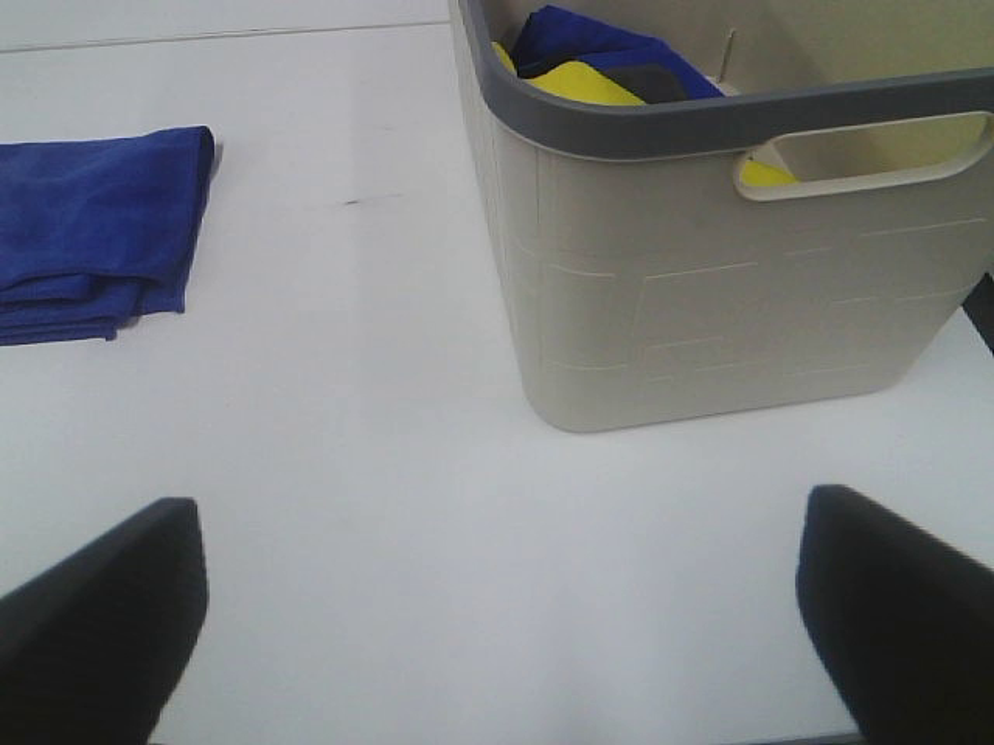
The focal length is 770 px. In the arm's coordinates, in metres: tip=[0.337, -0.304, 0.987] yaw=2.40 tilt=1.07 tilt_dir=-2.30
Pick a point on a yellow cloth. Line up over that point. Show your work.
Yellow cloth: at (575, 81)
Where the gripper would land: below the image
Error right in the image: about 0.052 m
Error up in the image: about 0.388 m
Image right, in the arm's axes = (cos(yaw), sin(yaw)) = (cos(2.40), sin(2.40)) = (-0.737, 0.675)
Image up, in the arm's axes = (-sin(yaw), cos(yaw)) = (-0.675, -0.737)
Move = error right * image right + error up * image up = 0.052 * (-0.737, 0.675) + 0.388 * (-0.675, -0.737) = (-0.300, -0.251) m
Target = tip + move = (0.337, -0.304) + (-0.300, -0.251) = (0.037, -0.555) m
Length of the move = sqrt((-0.300)^2 + (-0.251)^2) = 0.391 m
Lined up before the move (within 0.02 m)? 0.391 >= 0.02, so no
